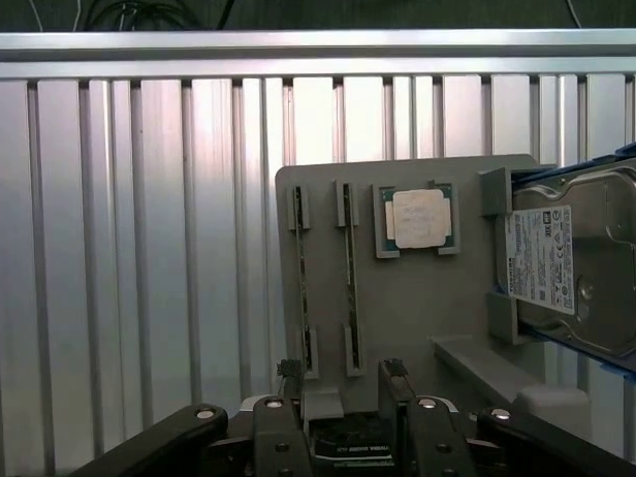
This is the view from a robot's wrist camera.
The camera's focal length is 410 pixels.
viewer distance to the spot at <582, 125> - 34 cm
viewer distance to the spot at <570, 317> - 23 cm
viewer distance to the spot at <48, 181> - 32 cm
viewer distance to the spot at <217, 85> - 32 cm
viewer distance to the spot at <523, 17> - 120 cm
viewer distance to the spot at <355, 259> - 32 cm
